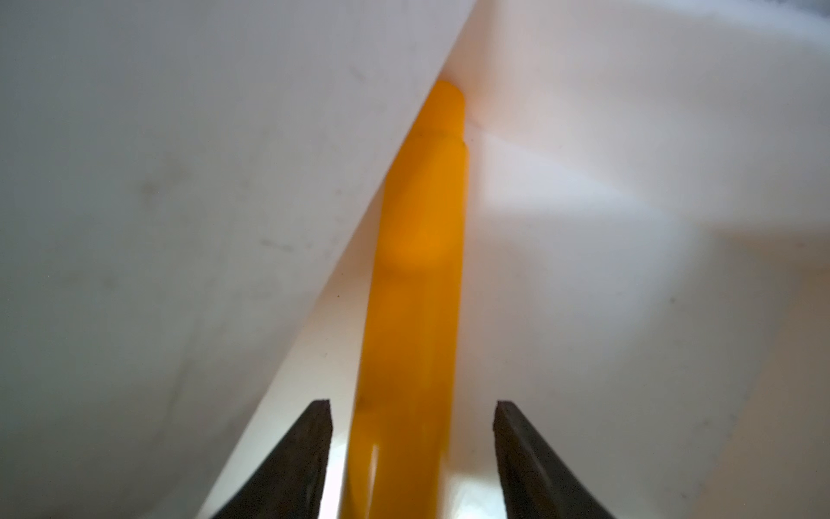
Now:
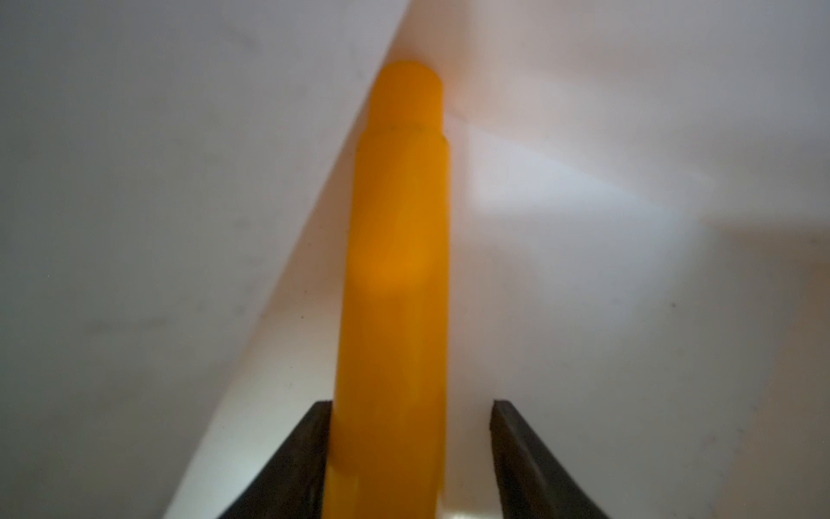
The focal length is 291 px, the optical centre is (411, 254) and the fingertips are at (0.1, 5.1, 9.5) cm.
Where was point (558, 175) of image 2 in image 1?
[568, 180]
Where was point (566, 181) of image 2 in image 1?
[575, 186]
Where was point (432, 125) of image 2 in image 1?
[454, 132]
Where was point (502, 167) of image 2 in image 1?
[517, 167]
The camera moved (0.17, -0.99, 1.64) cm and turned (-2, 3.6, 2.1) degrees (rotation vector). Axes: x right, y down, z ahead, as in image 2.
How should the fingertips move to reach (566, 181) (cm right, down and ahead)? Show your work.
Match in image 1: (575, 186)
Lens distortion: small
Without the rotation = (575, 186) rotated by (2, -3.6, -2.1) degrees = (550, 172)
Disparity in x = 550 - 566 = -16 px
Pixels from centre = 550 - 411 = 139 px
Depth = (focal length × move right - pixels from centre × move ahead) / disparity = (291 × 0.17 - 139 × 1.64) / (-16) = (49.47 - 227.96) / (-16) = -178.49 / (-16) = 11.2 cm
Right of the camera ≈ 6.0 cm
Down from the camera ≈ -2.6 cm
Offset = (right, down, depth) - fingertips = (6.0, -2.6, 11.2) - (0.1, 5.1, 9.5) = (5.9, -7.7, 1.7) cm
Would closing now pinch that exact spot? no
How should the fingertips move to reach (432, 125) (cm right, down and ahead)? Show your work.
Match in image 1: (454, 132)
Lens distortion: small
Without the rotation = (454, 132) rotated by (2, -3.6, -2.1) degrees = (431, 120)
Disparity in y = 120 - 125 = -5 px, too small to triangulate
Depth ≈ 8.7 cm
Right of the camera ≈ 0.6 cm
Down from the camera ≈ -3.6 cm
Offset = (right, down, depth) - fingertips = (0.6, -3.6, 8.7) - (0.1, 5.1, 9.5) = (0.5, -8.7, -0.8) cm
Would closing now pinch that exact spot? no
